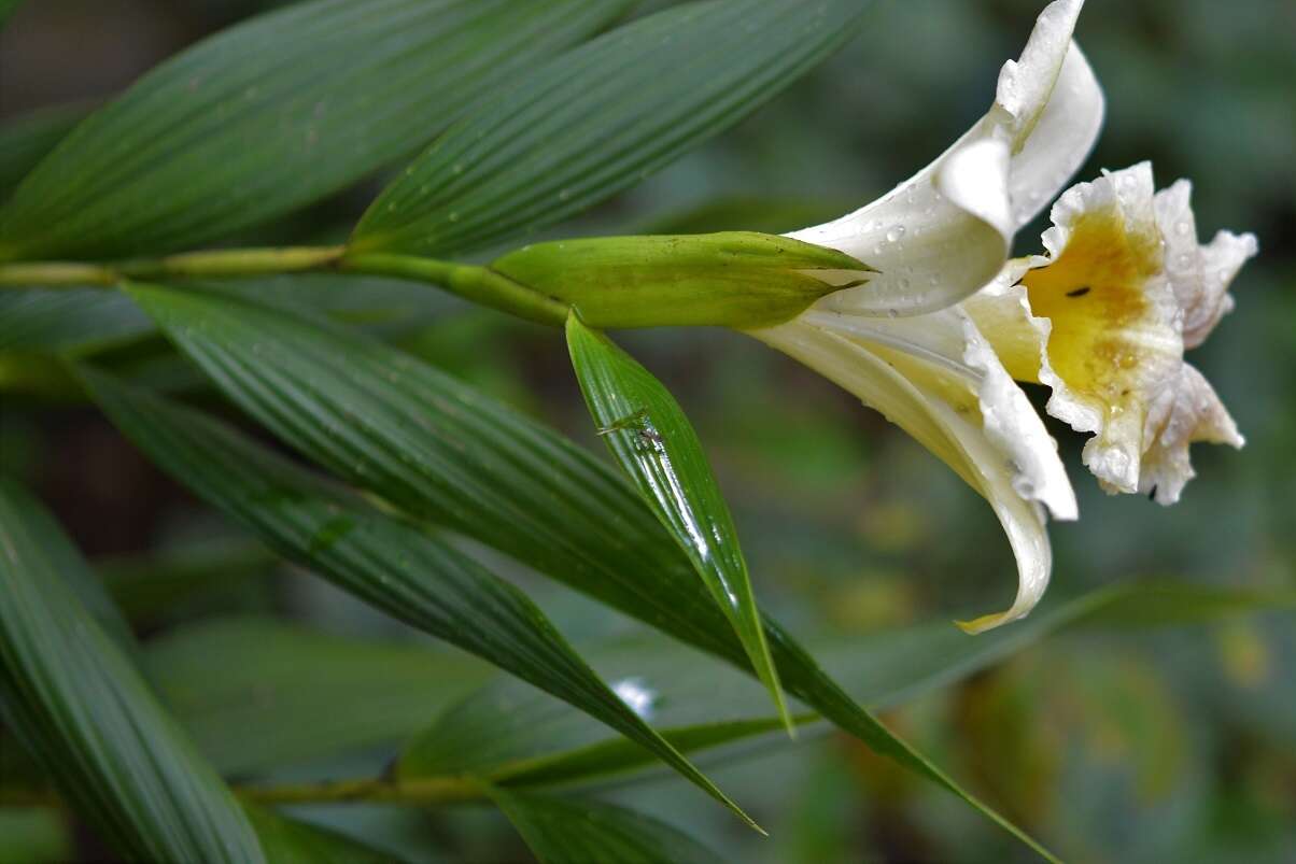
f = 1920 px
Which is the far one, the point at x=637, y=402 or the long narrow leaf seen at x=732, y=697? long narrow leaf seen at x=732, y=697
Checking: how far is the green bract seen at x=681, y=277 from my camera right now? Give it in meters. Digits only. 0.267
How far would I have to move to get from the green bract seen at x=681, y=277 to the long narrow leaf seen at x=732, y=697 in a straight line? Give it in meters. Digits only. 0.104
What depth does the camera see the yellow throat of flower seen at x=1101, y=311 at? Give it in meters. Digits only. 0.273
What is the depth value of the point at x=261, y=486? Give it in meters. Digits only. 0.295
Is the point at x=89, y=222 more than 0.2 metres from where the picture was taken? yes
